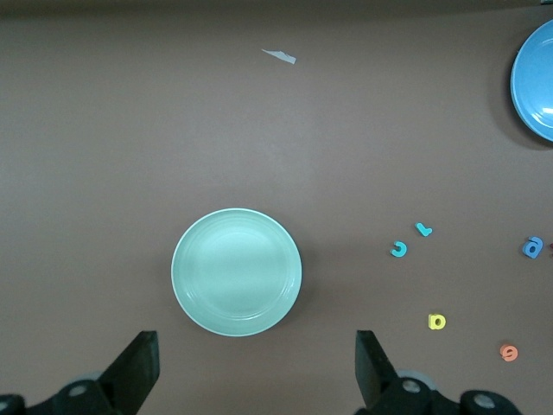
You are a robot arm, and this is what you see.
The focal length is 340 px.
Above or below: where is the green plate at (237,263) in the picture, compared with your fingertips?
The green plate at (237,263) appears above the fingertips in the picture.
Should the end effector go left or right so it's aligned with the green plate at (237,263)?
Left for the green plate at (237,263).
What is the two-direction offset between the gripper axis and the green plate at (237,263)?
It's 5.7 cm to the left and 5.2 cm down.
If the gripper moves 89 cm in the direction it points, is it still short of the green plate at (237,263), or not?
no
